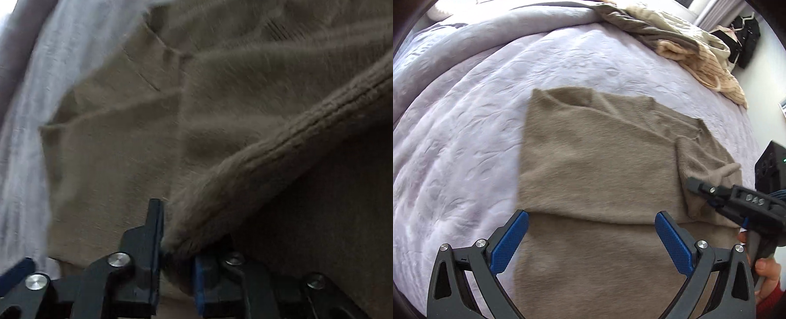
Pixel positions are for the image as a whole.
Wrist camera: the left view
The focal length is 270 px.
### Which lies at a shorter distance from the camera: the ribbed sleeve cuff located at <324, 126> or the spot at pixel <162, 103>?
Pretty sure it's the ribbed sleeve cuff located at <324, 126>.

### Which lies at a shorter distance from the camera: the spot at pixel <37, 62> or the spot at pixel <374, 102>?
Pretty sure it's the spot at pixel <374, 102>.

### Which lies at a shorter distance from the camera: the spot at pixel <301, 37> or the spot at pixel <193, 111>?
Pretty sure it's the spot at pixel <301, 37>.

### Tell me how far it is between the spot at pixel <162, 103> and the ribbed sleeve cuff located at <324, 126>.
~0.110 m

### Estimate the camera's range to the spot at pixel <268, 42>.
Looks like 0.122 m.

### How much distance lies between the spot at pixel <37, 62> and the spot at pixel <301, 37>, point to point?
Best guess: 0.399 m.

